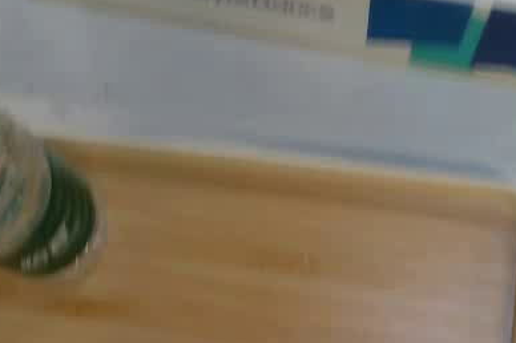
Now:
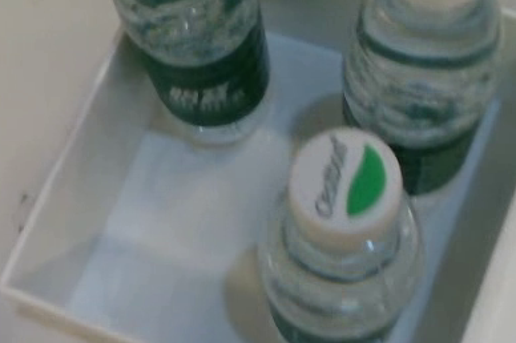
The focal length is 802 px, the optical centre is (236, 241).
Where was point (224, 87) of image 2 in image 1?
out of view
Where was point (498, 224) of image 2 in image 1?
out of view
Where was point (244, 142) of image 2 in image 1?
out of view
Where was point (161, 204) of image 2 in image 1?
out of view
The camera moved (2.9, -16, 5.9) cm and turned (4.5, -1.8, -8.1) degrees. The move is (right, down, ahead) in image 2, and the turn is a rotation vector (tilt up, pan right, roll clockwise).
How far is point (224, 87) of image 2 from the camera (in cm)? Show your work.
In image 1: out of view, so can't triangulate
Depth by eye ≈ 37.4 cm
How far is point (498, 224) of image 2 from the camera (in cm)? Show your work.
In image 1: out of view, so can't triangulate
Depth by eye ≈ 40.7 cm
